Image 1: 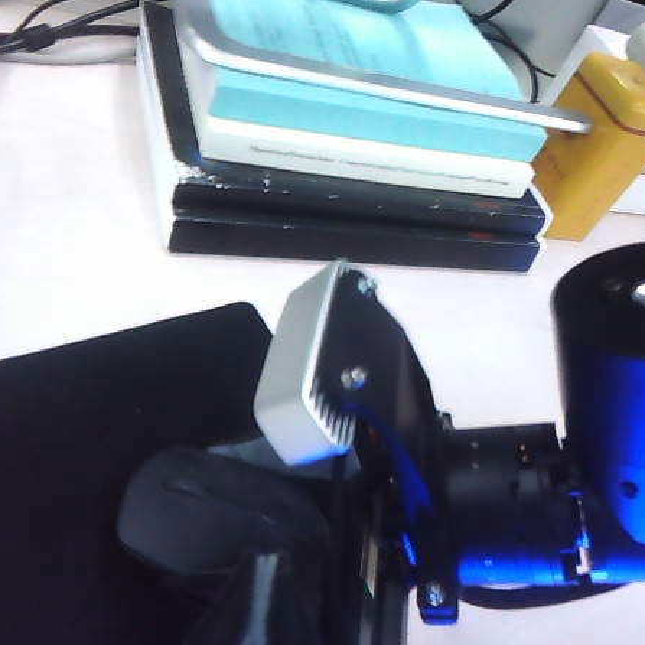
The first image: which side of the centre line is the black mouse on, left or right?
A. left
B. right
A. left
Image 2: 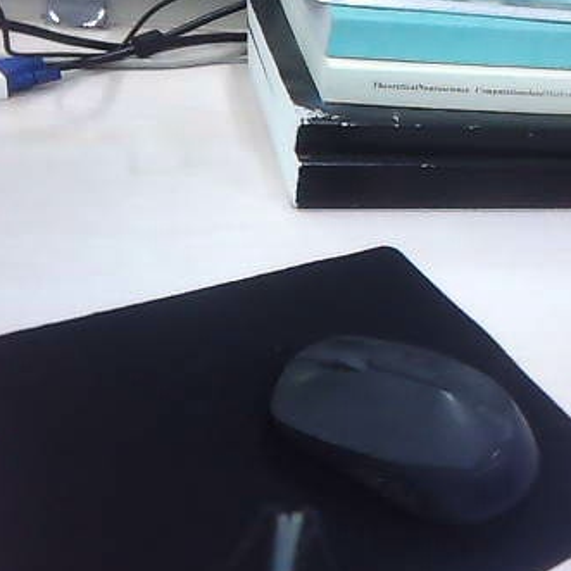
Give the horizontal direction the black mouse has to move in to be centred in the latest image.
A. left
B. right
A. left
